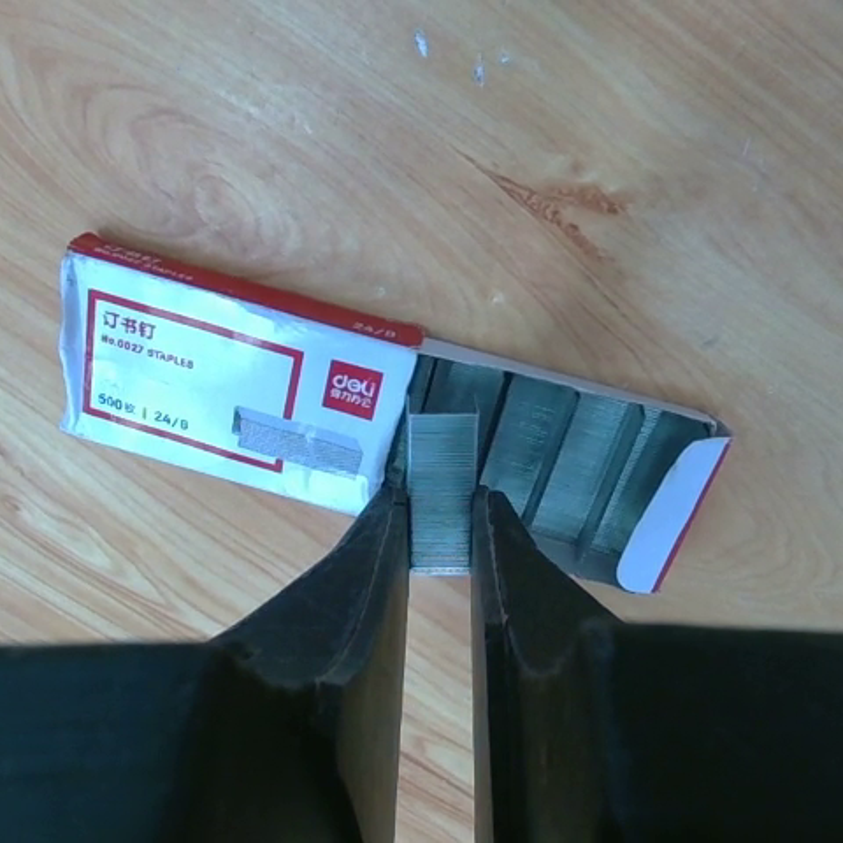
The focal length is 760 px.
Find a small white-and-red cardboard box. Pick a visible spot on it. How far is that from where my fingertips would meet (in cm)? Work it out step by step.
Where the fingertips would meet: pixel (404, 509), depth ≈ 14.9 cm
Small white-and-red cardboard box: pixel (237, 378), depth ≈ 14.3 cm
Forward = object depth − fingertip depth = 14.3 − 14.9 = -0.6 cm
Right of the fingertips ≈ -3.1 cm
Down from the fingertips ≈ -2.5 cm
Distance = √(forward² + right² + down²) = √((-0.6)² + (-3.1)² + (-2.5)²) = 4.0 cm
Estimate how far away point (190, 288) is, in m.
0.138
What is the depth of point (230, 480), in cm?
16.7
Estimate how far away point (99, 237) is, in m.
0.144
